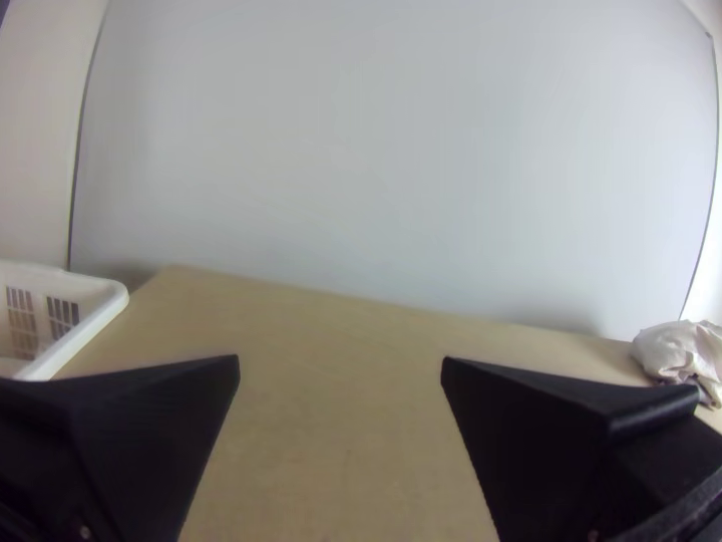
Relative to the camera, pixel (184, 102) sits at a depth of 54.4 centimeters.
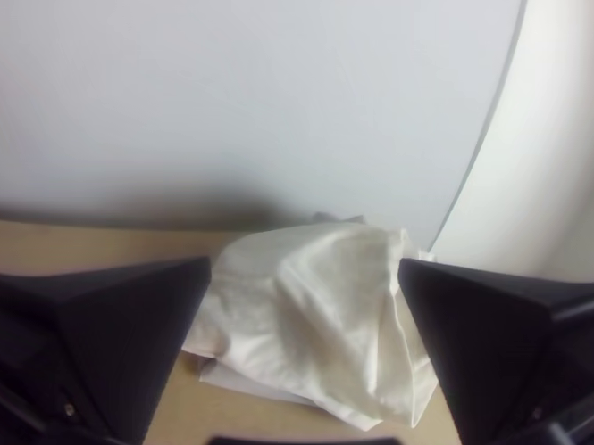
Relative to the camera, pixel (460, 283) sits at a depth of 7.1 centimeters.
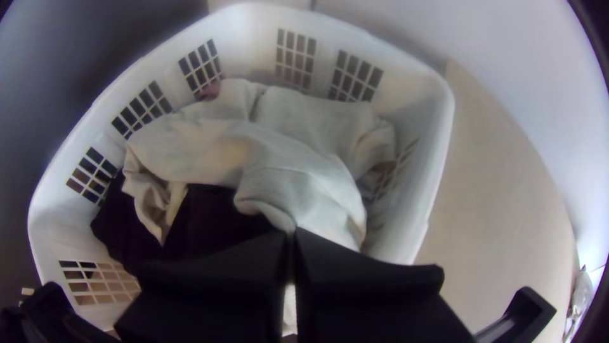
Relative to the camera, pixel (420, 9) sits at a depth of 32.4 centimeters.
